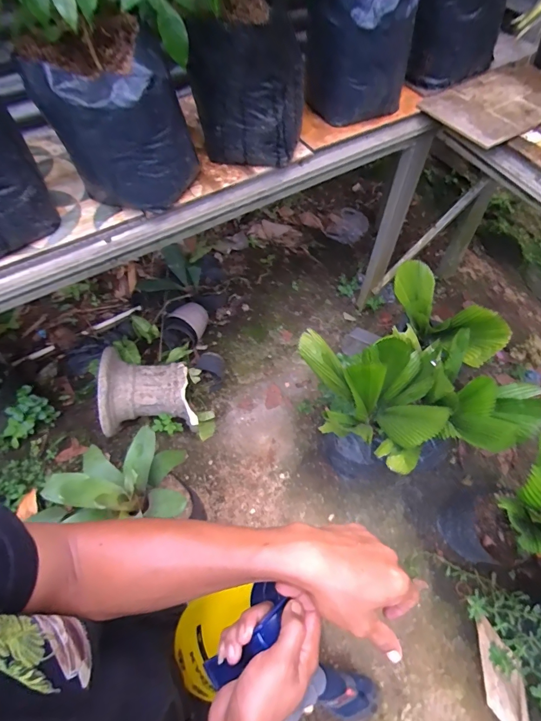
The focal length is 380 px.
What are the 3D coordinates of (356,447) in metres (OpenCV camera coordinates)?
(0.281, 0.284, 1.208)

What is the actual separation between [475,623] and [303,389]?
36.26 inches

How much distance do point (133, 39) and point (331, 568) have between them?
85.9cm

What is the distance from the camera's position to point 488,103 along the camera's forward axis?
951mm

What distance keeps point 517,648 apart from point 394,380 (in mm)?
760

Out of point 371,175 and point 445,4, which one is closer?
point 445,4

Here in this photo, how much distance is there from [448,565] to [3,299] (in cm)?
140.0

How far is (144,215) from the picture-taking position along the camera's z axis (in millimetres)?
774

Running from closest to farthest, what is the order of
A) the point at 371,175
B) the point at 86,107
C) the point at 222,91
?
1. the point at 86,107
2. the point at 222,91
3. the point at 371,175

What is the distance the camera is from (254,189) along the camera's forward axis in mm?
841

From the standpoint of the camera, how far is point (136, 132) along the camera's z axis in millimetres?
648

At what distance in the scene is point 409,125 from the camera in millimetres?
965

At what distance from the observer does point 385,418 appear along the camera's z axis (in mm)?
1029

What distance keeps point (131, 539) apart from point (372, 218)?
2.073 meters

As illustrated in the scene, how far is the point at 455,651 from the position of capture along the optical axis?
1062mm

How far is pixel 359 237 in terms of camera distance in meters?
1.934

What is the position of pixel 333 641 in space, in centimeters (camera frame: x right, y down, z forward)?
(18.8, 83.2, 107.2)

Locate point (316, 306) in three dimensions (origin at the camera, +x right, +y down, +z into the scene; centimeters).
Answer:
(20.6, -23.6, 167.6)

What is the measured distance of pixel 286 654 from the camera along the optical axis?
0.292 meters

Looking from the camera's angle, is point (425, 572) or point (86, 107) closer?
point (86, 107)

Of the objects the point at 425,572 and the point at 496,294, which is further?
the point at 496,294

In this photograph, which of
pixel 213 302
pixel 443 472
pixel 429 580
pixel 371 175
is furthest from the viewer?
pixel 371 175

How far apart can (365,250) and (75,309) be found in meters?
1.353
